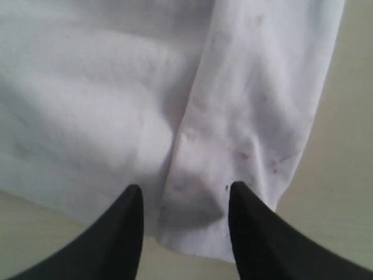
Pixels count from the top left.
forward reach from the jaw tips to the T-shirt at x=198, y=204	2 cm
